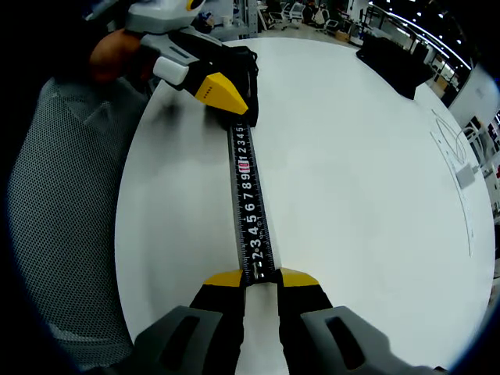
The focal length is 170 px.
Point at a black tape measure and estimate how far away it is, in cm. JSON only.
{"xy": [252, 230], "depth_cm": 12.5}
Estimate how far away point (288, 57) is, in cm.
27.4
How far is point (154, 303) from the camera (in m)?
0.11
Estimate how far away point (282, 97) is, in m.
0.21
